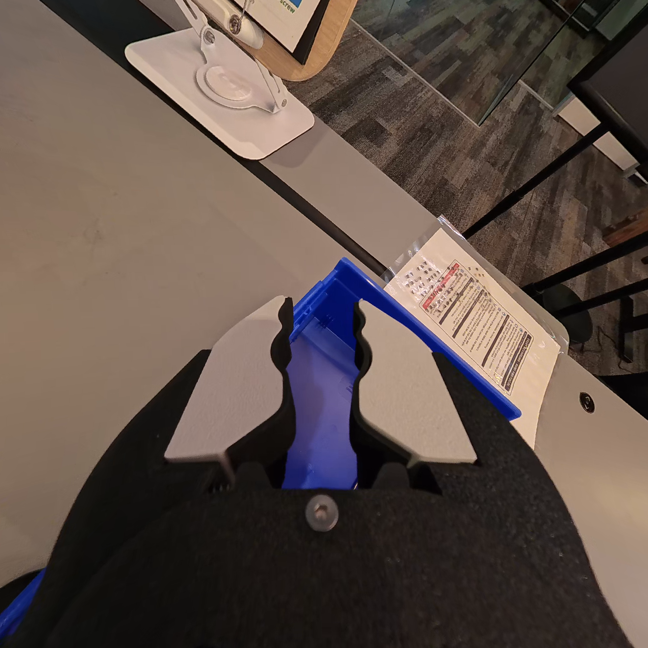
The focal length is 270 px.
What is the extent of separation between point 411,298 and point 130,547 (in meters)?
0.375

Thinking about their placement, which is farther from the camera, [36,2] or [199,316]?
[36,2]

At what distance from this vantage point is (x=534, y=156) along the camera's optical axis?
88.92 inches

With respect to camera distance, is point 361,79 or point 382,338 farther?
point 361,79

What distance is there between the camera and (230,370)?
0.083 meters

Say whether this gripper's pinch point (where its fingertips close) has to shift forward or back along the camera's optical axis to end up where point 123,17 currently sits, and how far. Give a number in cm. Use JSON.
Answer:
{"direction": "forward", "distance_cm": 23.3}

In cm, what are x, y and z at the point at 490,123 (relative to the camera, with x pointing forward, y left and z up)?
(220.2, -134.6, 162.3)

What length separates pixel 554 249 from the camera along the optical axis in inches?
73.24

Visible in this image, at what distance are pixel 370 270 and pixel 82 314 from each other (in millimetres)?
316

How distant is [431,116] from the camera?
1.946 m

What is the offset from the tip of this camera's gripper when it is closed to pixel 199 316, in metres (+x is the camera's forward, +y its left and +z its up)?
(0.138, 0.128, -0.002)

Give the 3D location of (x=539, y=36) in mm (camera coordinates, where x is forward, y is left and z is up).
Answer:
(3431, -2716, 3623)

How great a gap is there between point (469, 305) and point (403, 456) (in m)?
0.407

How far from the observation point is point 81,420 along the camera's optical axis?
223 mm

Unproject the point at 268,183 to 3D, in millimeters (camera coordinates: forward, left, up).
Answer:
(364, 75, 188)

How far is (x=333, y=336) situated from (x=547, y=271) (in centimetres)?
204.7

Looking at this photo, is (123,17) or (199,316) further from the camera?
(123,17)

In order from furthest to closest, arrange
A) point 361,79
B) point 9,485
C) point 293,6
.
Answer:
point 361,79 → point 293,6 → point 9,485

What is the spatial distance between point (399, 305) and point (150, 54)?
473 mm

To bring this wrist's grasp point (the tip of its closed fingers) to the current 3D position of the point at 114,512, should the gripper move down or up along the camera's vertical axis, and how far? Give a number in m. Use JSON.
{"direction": "down", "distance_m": 0.046}

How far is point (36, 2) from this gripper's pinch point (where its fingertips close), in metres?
0.563

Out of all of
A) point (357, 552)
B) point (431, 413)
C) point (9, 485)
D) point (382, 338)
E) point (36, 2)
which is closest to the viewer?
point (357, 552)

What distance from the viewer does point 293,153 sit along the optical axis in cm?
39.7

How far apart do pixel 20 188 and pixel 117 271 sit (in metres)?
0.120

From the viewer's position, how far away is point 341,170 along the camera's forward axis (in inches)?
16.46

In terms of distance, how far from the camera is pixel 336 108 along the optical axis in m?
1.630

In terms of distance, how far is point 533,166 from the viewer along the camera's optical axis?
2.195 meters
